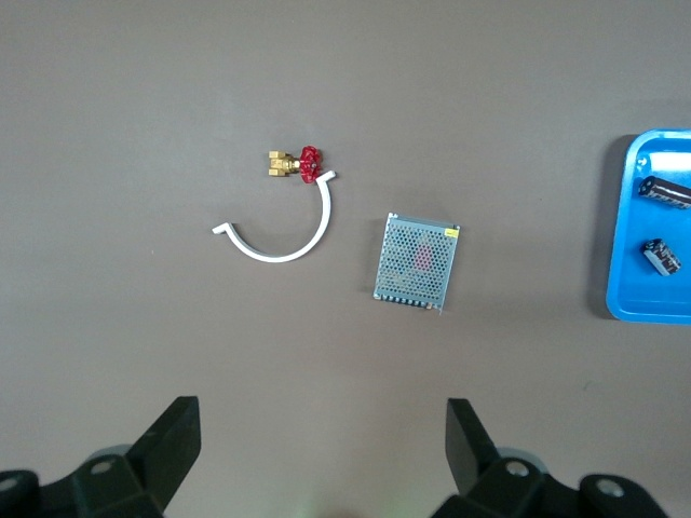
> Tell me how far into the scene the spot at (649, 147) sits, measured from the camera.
56.6 cm.
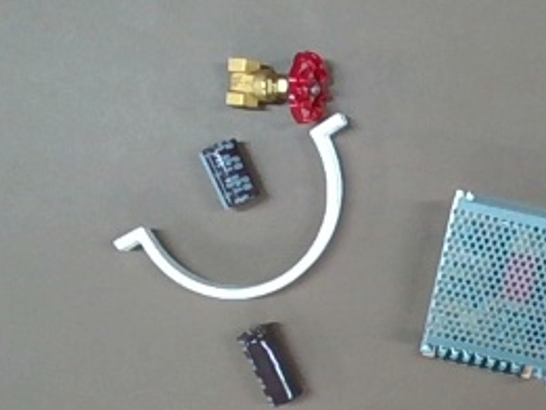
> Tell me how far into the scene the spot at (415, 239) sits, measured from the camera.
62.0 cm.
